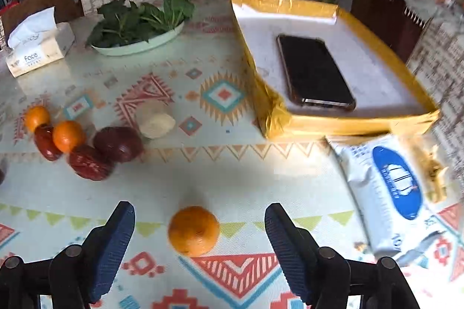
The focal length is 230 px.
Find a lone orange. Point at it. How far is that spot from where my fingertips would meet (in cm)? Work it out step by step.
Where the fingertips would meet: at (200, 208), depth ~ 12.9 cm
Lone orange: at (193, 230), depth ~ 13.2 cm
Forward = object depth - fingertip depth = 13.2 - 12.9 = 0.3 cm
Right of the fingertips ~ -0.4 cm
Down from the fingertips ~ 1.5 cm
Straight-line distance = sqrt(forward**2 + right**2 + down**2) = sqrt(0.3**2 + (-0.4)**2 + 1.5**2) = 1.6 cm
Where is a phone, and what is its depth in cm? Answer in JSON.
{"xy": [314, 74], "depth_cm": 24.0}
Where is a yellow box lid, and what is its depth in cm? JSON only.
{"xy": [280, 119], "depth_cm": 17.1}
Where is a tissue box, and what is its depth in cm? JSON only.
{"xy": [40, 48], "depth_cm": 33.3}
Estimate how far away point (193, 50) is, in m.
0.316
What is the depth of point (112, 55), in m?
0.333
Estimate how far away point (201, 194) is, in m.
0.178
